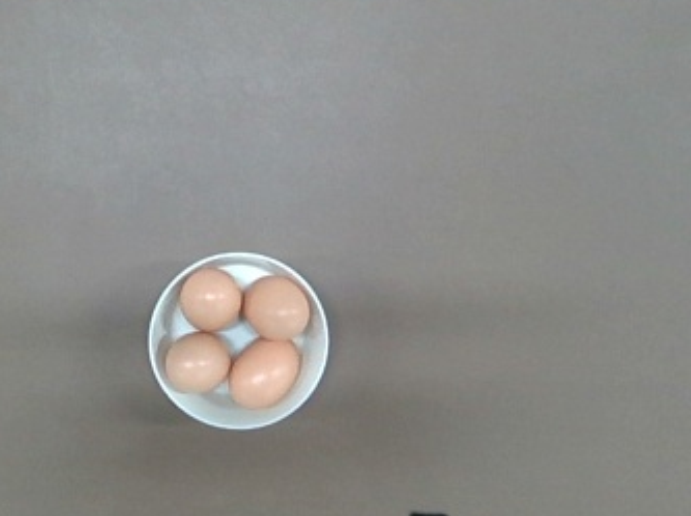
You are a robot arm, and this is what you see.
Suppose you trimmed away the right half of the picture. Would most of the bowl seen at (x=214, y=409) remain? yes
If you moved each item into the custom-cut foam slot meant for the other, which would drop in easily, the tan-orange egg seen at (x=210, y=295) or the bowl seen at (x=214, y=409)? the tan-orange egg
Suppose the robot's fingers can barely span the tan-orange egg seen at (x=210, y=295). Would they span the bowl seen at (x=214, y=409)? no
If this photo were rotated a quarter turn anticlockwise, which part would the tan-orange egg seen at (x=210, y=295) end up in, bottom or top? bottom
